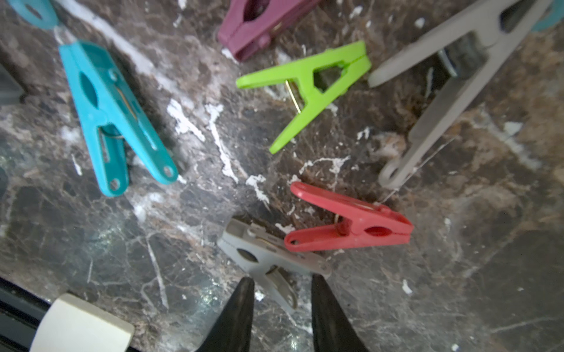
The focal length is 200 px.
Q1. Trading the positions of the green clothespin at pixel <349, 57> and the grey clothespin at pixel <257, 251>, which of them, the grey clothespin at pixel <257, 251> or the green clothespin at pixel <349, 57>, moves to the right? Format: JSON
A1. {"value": "the grey clothespin"}

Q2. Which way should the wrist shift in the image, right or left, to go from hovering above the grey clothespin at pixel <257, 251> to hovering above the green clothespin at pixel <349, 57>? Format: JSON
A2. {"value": "right"}

